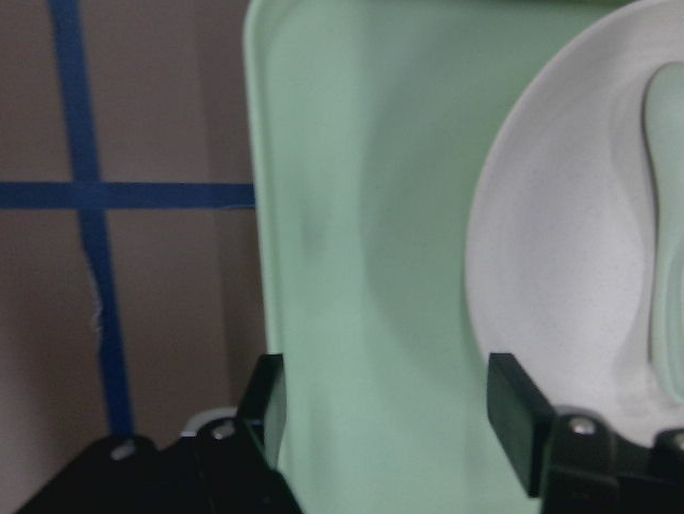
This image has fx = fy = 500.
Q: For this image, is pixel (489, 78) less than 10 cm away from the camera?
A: no
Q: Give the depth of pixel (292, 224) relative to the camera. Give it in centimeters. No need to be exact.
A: approx. 20 cm
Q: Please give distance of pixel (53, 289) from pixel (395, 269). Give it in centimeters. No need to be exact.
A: approx. 13 cm
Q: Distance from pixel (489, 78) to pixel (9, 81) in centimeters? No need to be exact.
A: approx. 18 cm
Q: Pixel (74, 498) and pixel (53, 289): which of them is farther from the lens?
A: pixel (53, 289)
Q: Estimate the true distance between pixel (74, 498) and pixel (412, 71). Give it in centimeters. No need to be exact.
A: approx. 17 cm
